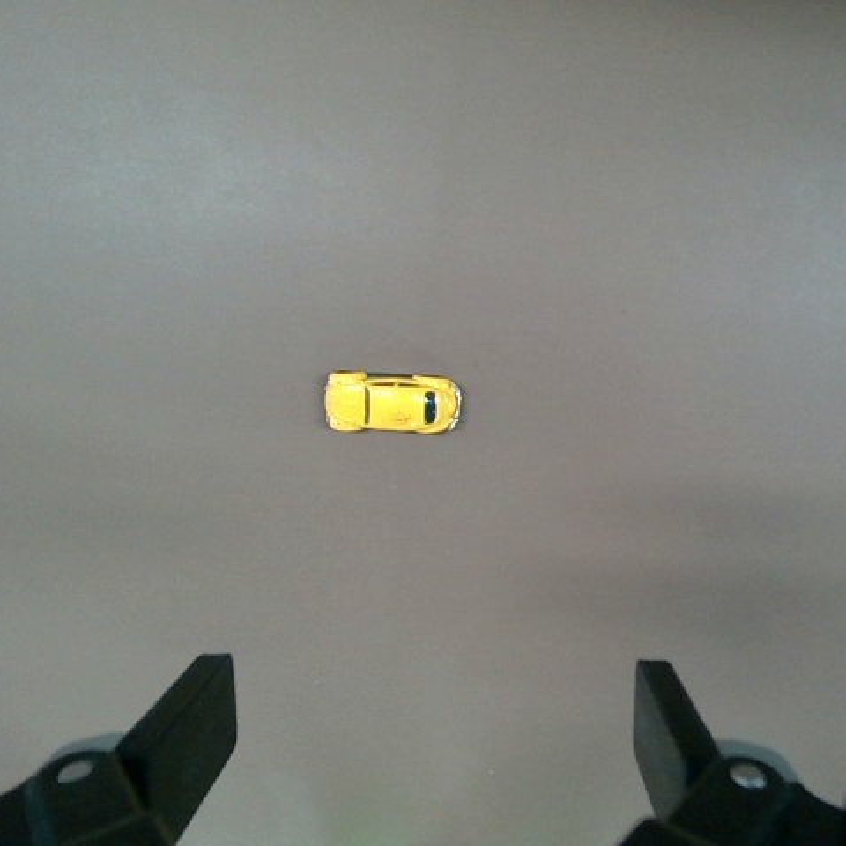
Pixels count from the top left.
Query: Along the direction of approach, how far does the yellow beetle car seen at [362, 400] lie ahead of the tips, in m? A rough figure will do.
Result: 0.38 m.
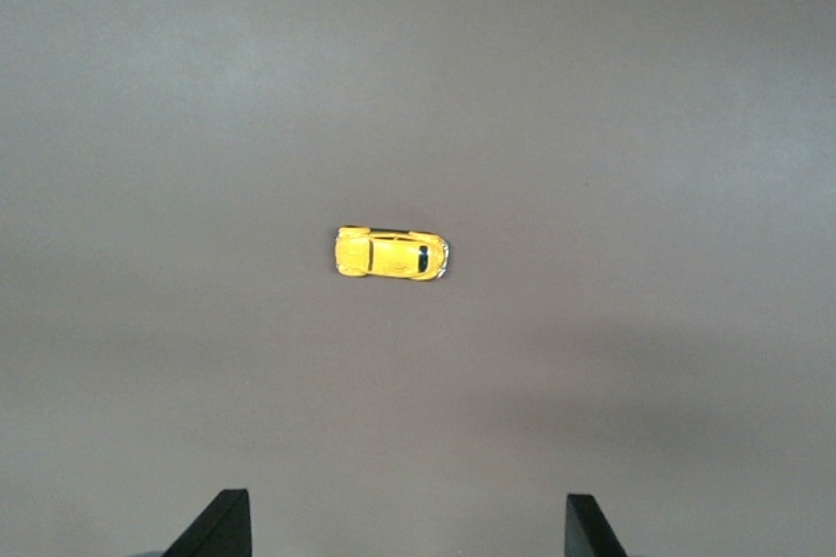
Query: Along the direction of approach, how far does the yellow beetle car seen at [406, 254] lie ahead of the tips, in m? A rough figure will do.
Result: 0.35 m.
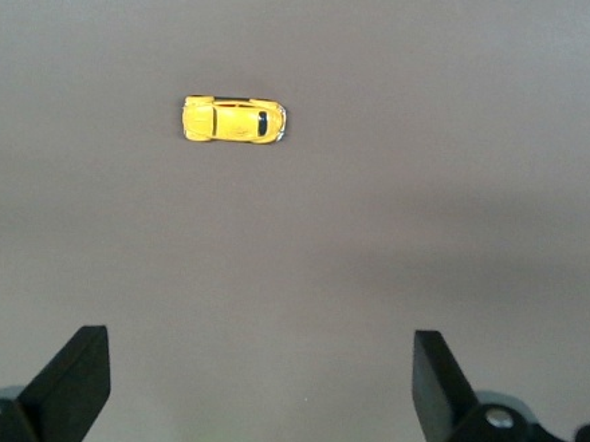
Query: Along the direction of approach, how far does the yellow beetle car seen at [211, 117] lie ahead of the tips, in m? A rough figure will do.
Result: 0.38 m.
